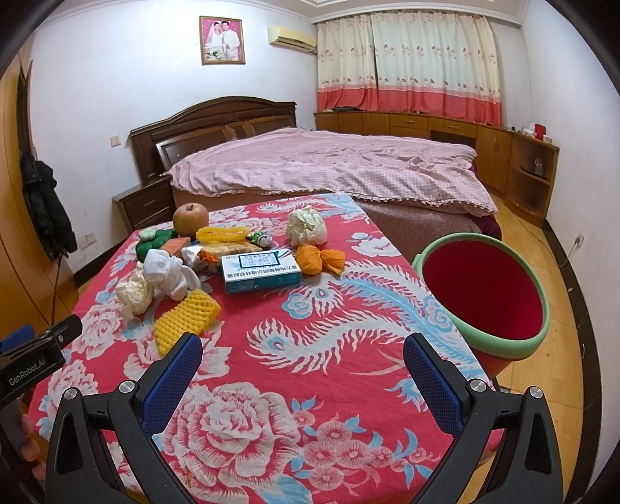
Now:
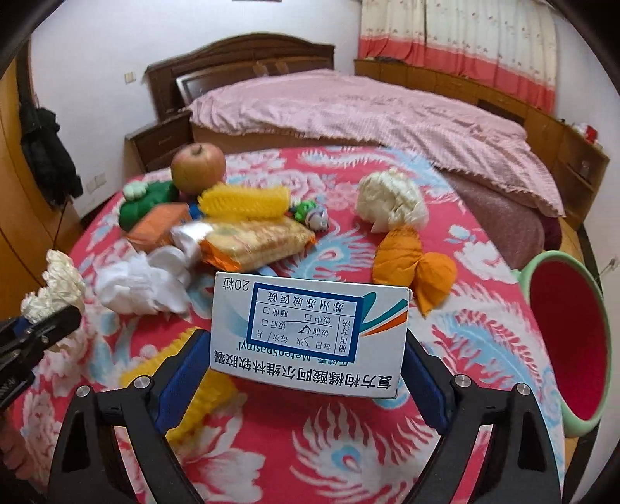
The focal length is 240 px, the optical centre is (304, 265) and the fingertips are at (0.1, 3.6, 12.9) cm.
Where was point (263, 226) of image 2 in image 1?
[232, 244]
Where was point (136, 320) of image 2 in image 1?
[158, 302]
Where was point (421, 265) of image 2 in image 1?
[322, 255]
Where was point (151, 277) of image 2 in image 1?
[180, 265]
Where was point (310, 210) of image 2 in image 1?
[260, 236]
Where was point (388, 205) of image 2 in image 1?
[300, 228]
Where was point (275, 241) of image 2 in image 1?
[238, 249]
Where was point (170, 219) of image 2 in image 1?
[180, 244]
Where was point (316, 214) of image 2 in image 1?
[263, 238]
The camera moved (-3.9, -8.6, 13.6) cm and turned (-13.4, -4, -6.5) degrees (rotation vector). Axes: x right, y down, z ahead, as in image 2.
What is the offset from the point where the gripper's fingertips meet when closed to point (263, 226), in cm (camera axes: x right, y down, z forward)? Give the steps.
Same point in image 1: (232, 244)
Lens distortion: small
Without the rotation = (232, 244) rotated by (13.4, 4, 6.5) degrees = (253, 179)
Parallax in y = 179 − 226 = -47 px
Pixels from centre = 179 − 265 = -86 px
Depth = (focal length × move down − pixels from centre × move ahead) / parallax = (240 × (-8.6) − (-86) × 13.6) / (-47) = (-2064 − (-1169.6)) / (-47) = -894.4 / (-47) = 19.0 cm
Right of the camera = (x − centre x) × depth / focal length = (263 − 304) × 19.0 / 240 = -3.2 cm
Down from the camera = (y − centre y) × depth / focal length = (226 − 265) × 19.0 / 240 = -3.1 cm
From the fingertips = (right, down, depth) − fingertips = (-3.2, -3.1, 19.0) − (0.1, 3.6, 12.9) = (-3.3, -6.7, 6.1) cm
Would the fingertips close on that exact spot? no
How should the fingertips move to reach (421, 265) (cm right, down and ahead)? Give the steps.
Same point in image 1: (322, 255)
Lens distortion: too large to triangulate
Depth ≈ 15.7 cm
Right of the camera ≈ 8.3 cm
Down from the camera ≈ 0.0 cm
From the fingertips = (right, down, depth) − fingertips = (8.3, 0.0, 15.7) − (0.1, 3.6, 12.9) = (8.2, -3.6, 2.8) cm
Would the fingertips close on that exact spot? no
